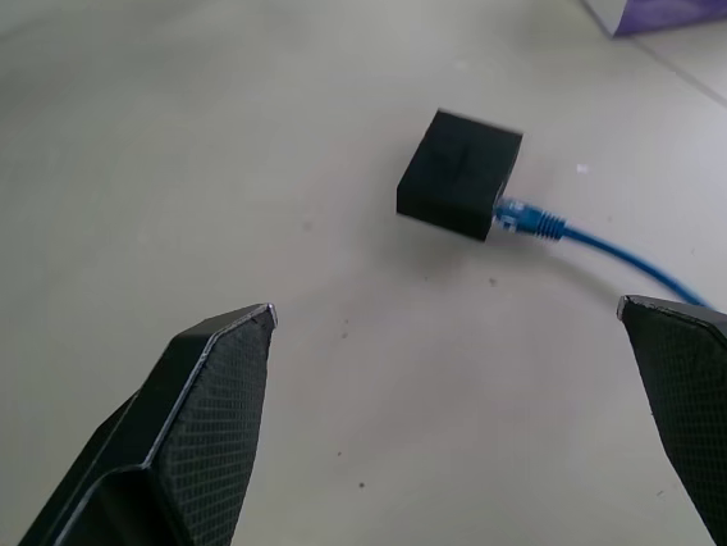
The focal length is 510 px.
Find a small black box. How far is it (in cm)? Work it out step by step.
Pixel: (453, 182)
Endpoints: (413, 158), (503, 188)
Size in the image = sqrt((503 - 413)^2 + (188 - 158)^2) = 95 px
True size: about 4.3 cm
Distance = focal length * true size / size in the image = 510 * 4.3 / 95 = 23.1 cm
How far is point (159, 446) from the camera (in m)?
0.06
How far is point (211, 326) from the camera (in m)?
0.08
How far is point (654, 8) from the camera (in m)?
0.31
